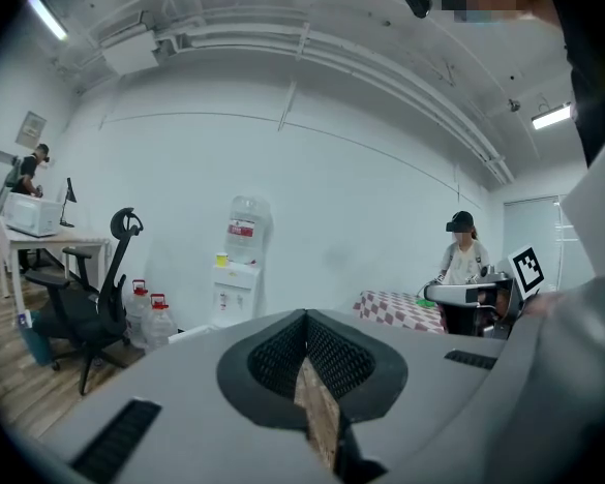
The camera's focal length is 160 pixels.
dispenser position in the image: (236, 278)
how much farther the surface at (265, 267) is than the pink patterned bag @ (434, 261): Can't see any pink patterned bag
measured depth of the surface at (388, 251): 4.6 ft
